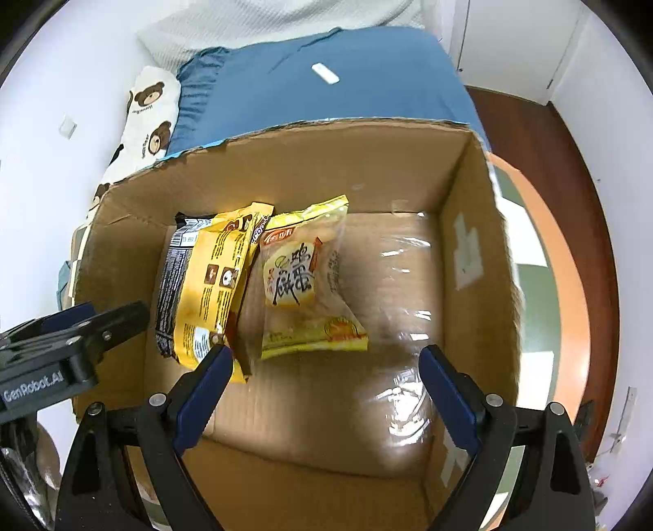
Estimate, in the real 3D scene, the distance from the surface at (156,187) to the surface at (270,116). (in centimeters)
66.8 cm
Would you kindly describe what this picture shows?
Two black gripper jaws are open above a cardboard box with two yellow packages inside, with blue bedding and a bear-print fabric behind it.
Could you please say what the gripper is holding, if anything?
Nothing
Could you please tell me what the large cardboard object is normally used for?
Storing or shipping things
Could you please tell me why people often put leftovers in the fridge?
The cold slows spoilage, so the food stays safe to eat for longer.
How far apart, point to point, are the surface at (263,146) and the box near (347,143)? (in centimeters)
4.1 cm
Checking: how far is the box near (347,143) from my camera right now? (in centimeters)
10.7 cm
